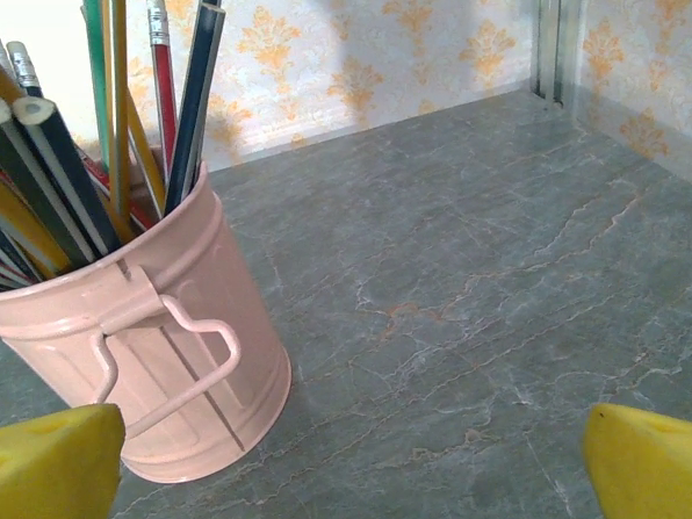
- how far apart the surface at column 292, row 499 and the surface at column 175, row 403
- around 0.076 m
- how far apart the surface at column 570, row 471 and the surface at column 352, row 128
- around 0.401 m
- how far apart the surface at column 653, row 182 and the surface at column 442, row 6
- around 0.269 m
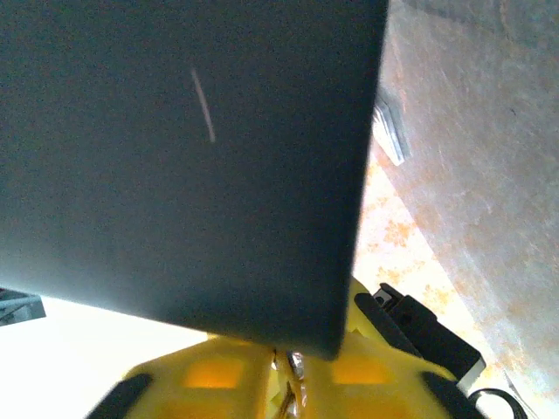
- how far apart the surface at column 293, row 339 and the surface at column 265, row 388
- around 0.016 m
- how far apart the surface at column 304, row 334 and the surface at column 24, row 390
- around 1.235 m
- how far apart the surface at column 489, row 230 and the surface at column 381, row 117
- around 0.152 m
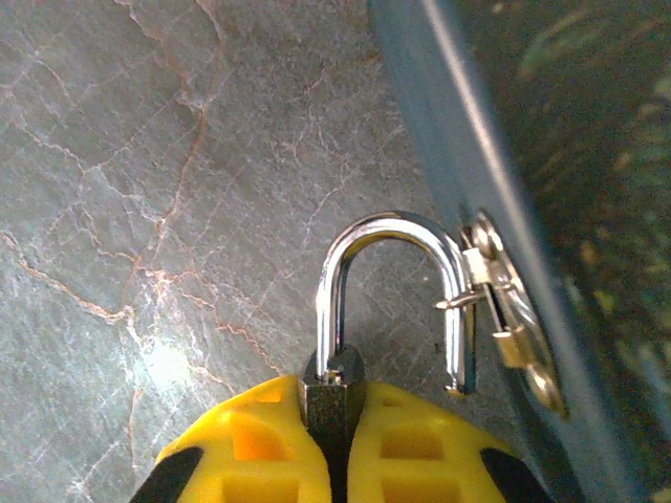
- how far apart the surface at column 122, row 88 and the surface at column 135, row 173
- around 0.028 m
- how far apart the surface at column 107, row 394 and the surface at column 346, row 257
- around 0.094 m
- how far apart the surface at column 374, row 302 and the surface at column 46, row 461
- around 0.112 m
